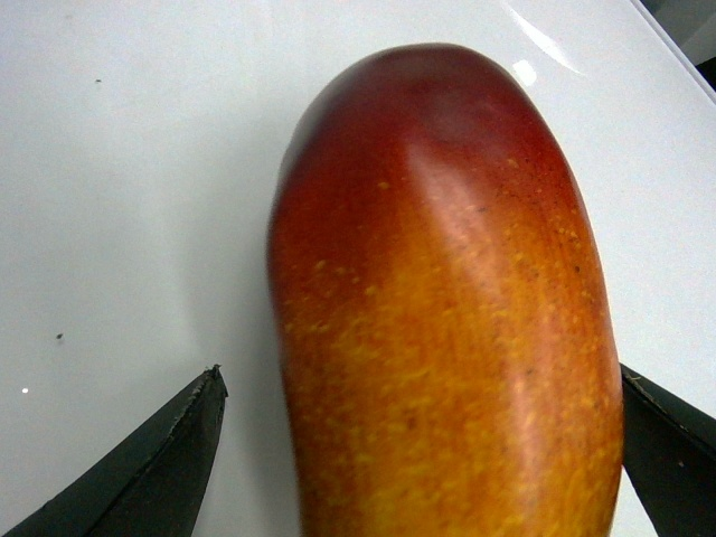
horizontal and vertical TCP correction for the mango located at (448,314) (inches; positive means right and down): (0.1, -1.4)
